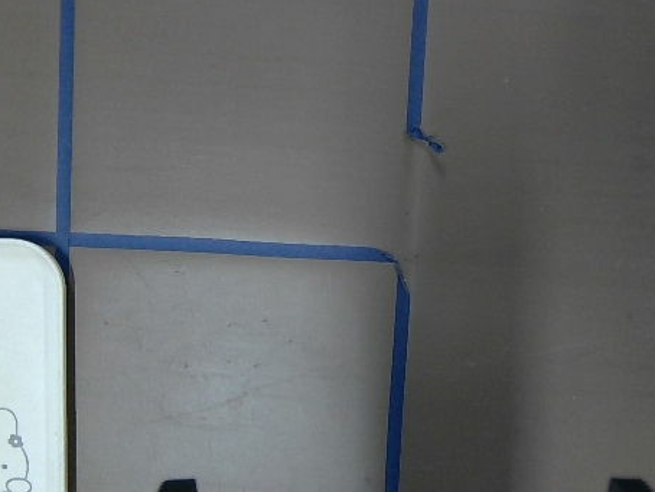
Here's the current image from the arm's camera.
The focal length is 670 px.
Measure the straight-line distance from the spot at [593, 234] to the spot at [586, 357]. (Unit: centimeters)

8.7 centimetres.

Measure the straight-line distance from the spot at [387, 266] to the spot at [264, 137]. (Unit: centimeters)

12.3 centimetres.

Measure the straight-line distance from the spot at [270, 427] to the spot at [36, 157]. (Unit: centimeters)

25.0 centimetres.

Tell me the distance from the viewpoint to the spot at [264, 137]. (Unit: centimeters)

46.6 centimetres.

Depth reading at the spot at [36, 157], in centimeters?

47.5 centimetres.

